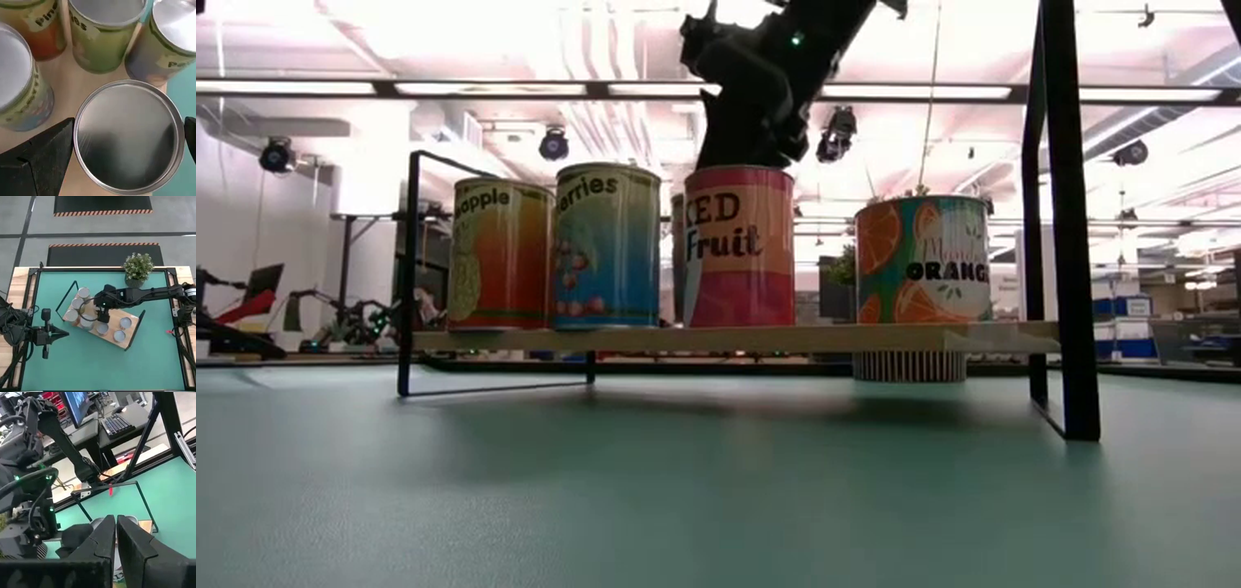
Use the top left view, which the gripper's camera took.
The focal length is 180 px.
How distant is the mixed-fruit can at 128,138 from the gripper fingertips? 0.8 cm
